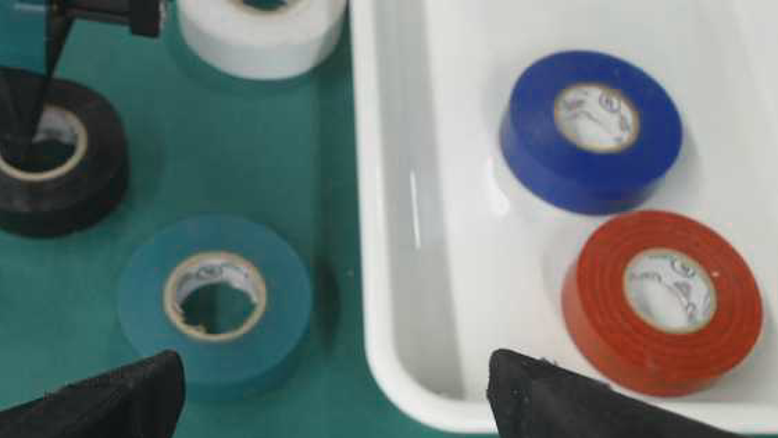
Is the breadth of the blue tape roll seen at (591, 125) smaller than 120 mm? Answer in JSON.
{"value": true}
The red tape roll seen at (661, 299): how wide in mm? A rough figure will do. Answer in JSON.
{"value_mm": 72}
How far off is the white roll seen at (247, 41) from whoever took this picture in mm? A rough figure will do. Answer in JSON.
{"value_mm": 385}
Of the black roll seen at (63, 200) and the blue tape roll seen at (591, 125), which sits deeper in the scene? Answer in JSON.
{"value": "blue tape roll"}
